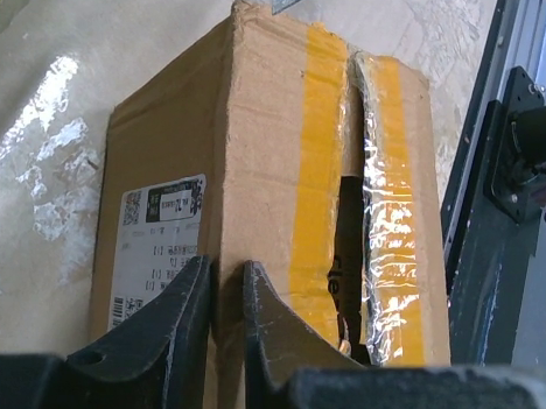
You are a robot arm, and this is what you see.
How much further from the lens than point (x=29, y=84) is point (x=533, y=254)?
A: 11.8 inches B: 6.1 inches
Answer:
A
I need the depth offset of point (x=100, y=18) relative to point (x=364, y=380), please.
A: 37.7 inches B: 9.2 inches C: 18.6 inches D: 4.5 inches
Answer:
B
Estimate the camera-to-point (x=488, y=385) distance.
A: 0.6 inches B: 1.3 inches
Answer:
B
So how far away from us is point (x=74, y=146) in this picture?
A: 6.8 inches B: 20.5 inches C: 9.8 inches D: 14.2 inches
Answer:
C
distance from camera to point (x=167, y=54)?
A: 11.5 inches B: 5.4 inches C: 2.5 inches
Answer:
A
